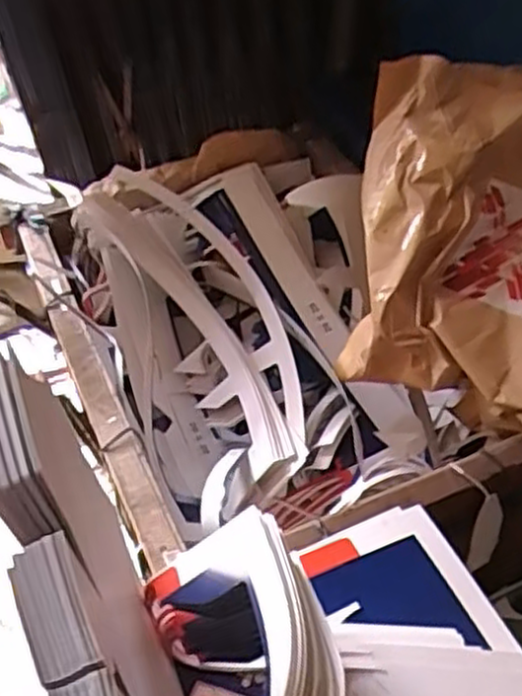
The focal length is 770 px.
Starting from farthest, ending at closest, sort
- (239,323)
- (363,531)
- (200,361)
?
1. (239,323)
2. (200,361)
3. (363,531)

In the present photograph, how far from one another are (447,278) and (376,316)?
10.3cm

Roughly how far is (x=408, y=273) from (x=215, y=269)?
1.634 feet

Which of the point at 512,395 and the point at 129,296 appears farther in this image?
the point at 129,296

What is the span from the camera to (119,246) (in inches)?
52.13

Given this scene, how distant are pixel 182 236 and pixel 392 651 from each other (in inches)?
33.92

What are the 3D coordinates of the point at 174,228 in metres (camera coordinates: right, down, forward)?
(-0.144, -0.198, 1.348)

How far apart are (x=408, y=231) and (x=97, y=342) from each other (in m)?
0.472

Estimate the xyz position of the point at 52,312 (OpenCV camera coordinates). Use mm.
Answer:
(-304, -49, 1176)

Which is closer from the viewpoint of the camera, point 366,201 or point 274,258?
point 366,201

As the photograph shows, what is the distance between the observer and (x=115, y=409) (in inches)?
39.96

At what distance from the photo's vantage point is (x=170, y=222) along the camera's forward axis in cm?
134.5

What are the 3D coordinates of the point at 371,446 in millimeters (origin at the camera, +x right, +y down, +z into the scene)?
(164, 146, 1123)

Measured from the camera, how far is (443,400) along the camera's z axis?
1.140 m

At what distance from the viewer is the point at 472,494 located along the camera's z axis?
86.1cm

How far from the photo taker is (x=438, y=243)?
3.092 feet

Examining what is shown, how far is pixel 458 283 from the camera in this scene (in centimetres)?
94.6

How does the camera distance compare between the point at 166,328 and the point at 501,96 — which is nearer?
the point at 501,96

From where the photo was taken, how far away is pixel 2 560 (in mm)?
2019

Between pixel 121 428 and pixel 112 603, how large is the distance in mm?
362

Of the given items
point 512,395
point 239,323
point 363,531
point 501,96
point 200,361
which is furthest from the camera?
point 239,323

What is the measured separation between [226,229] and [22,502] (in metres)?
0.982

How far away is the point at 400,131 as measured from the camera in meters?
0.989
